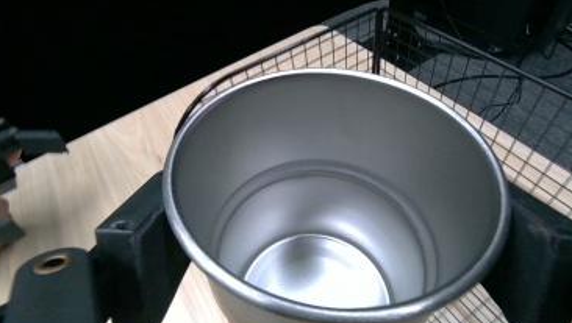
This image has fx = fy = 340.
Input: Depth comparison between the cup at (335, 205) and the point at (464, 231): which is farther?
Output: It's the cup at (335, 205).
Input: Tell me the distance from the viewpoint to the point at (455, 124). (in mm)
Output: Roughly 84 mm from the viewpoint.
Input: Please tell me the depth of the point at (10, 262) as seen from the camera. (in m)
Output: It's about 0.358 m away.
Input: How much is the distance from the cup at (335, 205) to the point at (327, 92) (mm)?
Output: Close to 46 mm.
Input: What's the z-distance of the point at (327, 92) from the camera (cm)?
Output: Its depth is about 9.6 cm.
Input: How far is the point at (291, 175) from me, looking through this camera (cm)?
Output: Roughly 11.6 cm from the viewpoint.
